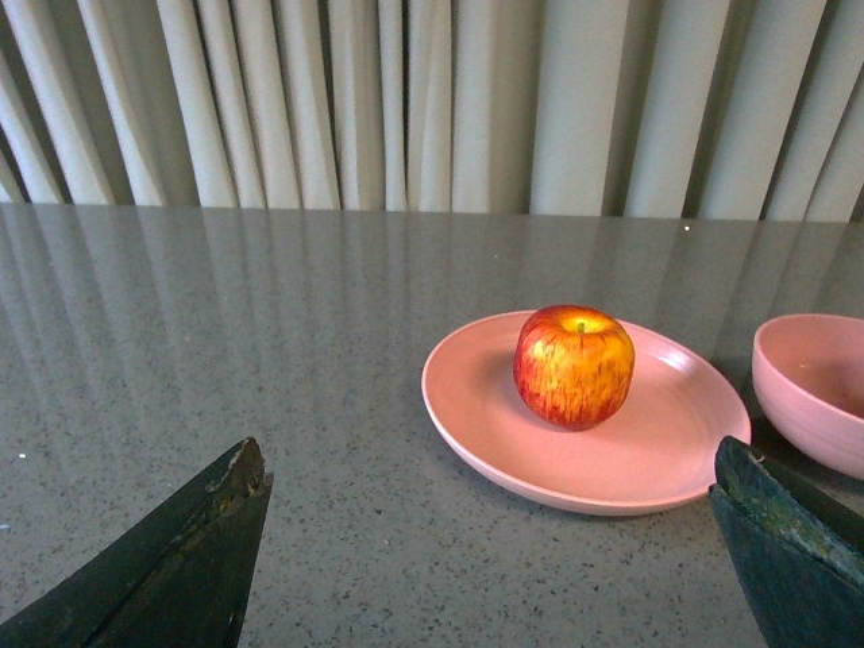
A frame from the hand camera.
So is the bowl at pixel (x=807, y=354) closer to the fingertips, or the apple at pixel (x=574, y=361)? the apple
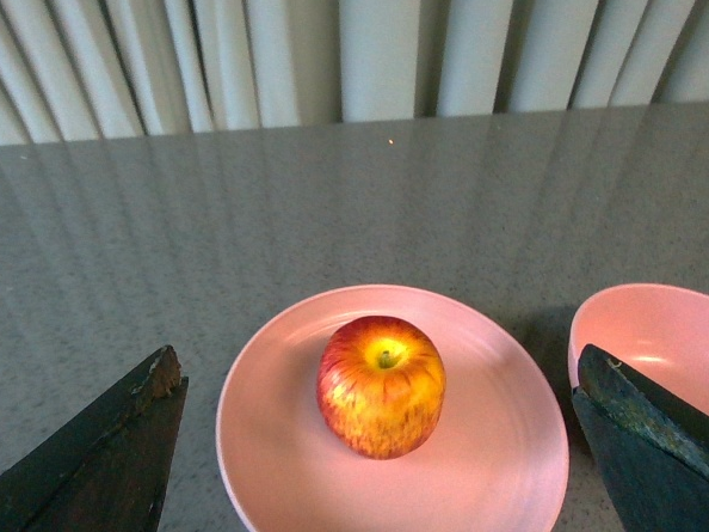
So is the plate at pixel (x=489, y=471) closer to the fingertips, or the apple at pixel (x=381, y=377)? the apple
